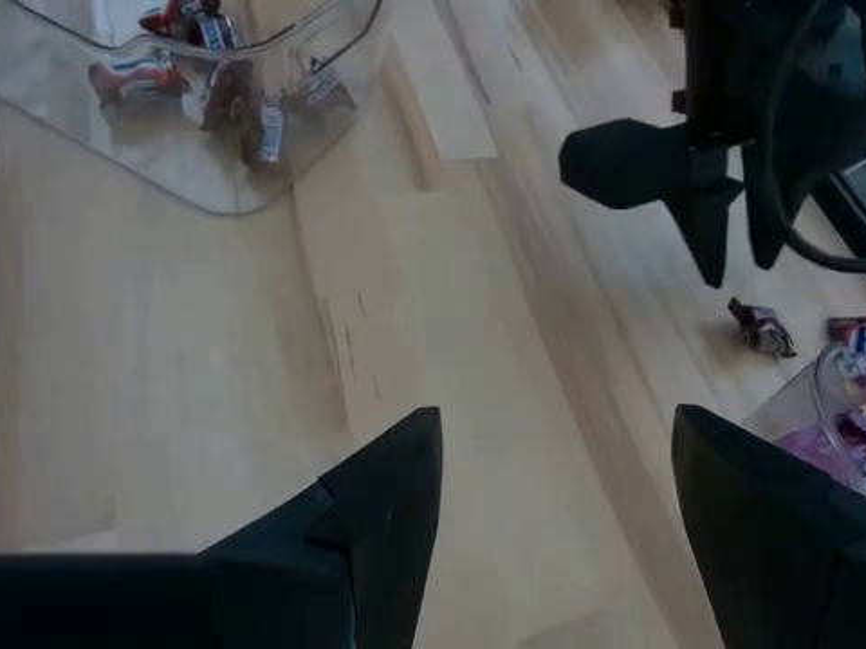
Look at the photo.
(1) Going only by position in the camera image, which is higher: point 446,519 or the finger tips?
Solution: In the camera image, the finger tips appear higher than point 446,519.
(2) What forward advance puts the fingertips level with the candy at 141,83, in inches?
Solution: Only counting the approach direction, the candy at 141,83 is forward of the fingertip plane by 9.6 inches.
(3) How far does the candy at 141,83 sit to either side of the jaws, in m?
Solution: The horizontal offset in the image from the tool tip to the candy at 141,83 is 0.198 meters to the left.
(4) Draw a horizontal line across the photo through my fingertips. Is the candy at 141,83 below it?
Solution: No.
